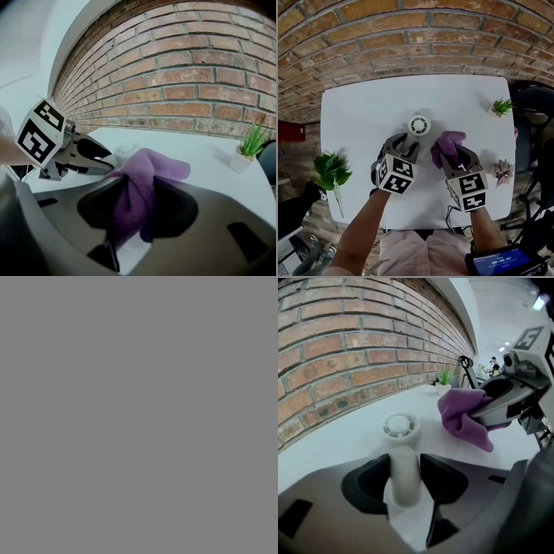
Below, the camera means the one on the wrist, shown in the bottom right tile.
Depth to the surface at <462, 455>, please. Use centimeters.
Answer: Somewhere near 13.2 centimeters.
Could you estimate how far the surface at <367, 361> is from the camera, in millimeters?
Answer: Maybe 194 millimeters.
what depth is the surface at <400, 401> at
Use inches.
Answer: Its depth is about 11.3 inches.
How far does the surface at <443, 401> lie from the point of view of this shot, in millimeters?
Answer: The camera is 140 millimeters from the surface at <443, 401>.
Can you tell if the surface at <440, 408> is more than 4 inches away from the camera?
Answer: Yes.
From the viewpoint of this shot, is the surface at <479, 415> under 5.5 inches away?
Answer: Yes.
